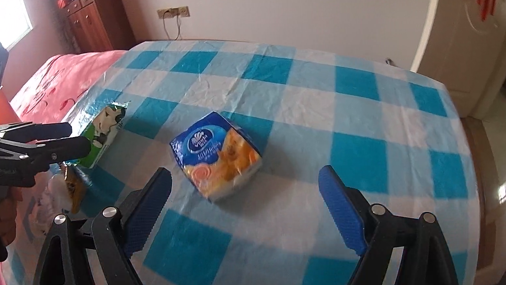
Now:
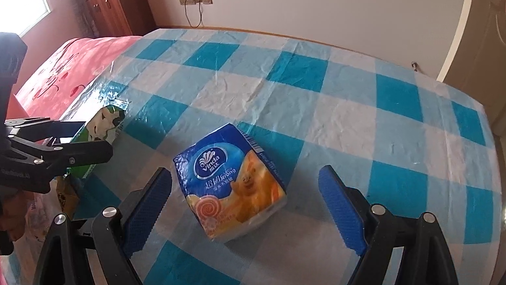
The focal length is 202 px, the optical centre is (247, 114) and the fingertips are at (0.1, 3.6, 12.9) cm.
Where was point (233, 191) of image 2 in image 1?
[219, 158]
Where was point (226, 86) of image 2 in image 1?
[208, 85]
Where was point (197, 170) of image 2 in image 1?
[190, 147]
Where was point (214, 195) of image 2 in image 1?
[205, 162]
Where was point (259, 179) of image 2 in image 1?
[239, 148]
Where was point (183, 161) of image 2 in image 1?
[178, 142]
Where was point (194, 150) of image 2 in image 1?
[187, 133]
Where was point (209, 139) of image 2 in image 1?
[198, 124]
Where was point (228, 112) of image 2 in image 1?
[212, 105]
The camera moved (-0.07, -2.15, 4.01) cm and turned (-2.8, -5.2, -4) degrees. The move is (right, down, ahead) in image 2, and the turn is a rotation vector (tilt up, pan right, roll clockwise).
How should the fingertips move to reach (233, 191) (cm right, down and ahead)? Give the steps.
Same point in image 1: (219, 158)
Lens distortion: small
With the camera's turn undone = (219, 158) rotated by (2.8, 5.2, 4) degrees = (235, 146)
Parallax in y = 146 - 191 = -45 px
Pixels from centre = 146 - 114 = 32 px
Depth = (focal length × move down - pixels from centre × move ahead) / parallax = (202 × (-2.15) - 32 × 4.01) / (-45) = (-434.3 - 128.32) / (-45) = -562.62 / (-45) = 12.5 cm
Right of the camera ≈ -0.9 cm
Down from the camera ≈ 5.0 cm
Offset = (right, down, depth) - fingertips = (-0.9, 5.0, 12.5) - (0.1, 3.6, 12.9) = (-1.0, 1.4, -0.4) cm
Between the fingers? maybe
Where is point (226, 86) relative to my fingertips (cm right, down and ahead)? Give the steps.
Same point in image 1: (208, 85)
Lens distortion: small
With the camera's turn undone = (208, 85) rotated by (2.8, 5.2, 4) degrees = (229, 73)
Parallax in y = 73 - 86 = -13 px
Pixels from centre = 73 - 114 = -41 px
Depth = (focal length × move down - pixels from centre × move ahead) / parallax = (202 × (-2.15) - (-41) × 4.01) / (-13) = (-434.3 - (-164.41)) / (-13) = -269.89 / (-13) = 20.8 cm
Right of the camera = (x - centre x) × depth / focal length = (226 - 247) × 20.8 / 202 = -2.2 cm
Down from the camera = (y - centre y) × depth / focal length = (86 - 114) × 20.8 / 202 = -2.9 cm
Offset = (right, down, depth) - fingertips = (-2.2, -2.9, 20.8) - (0.1, 3.6, 12.9) = (-2.3, -6.5, 7.9) cm
Between the fingers? no
